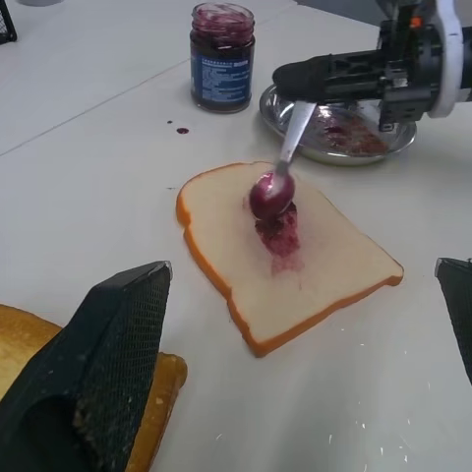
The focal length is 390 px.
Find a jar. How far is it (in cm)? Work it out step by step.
Pixel: (221, 55)
Endpoints: (191, 58), (253, 58)
Size in the image = 253 - 191 = 62 px
Physical size ≈ 5.4 cm
Distance = focal length · physical size / size in the image = 390 · 5.4 / 62 = 34.0 cm
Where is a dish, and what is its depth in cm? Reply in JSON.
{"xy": [352, 133], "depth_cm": 36.1}
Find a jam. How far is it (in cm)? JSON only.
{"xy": [278, 221], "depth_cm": 25.9}
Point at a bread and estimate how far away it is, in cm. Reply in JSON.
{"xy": [288, 251], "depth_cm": 24.3}
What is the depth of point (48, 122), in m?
0.332
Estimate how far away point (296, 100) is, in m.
0.279
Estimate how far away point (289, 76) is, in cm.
27.1
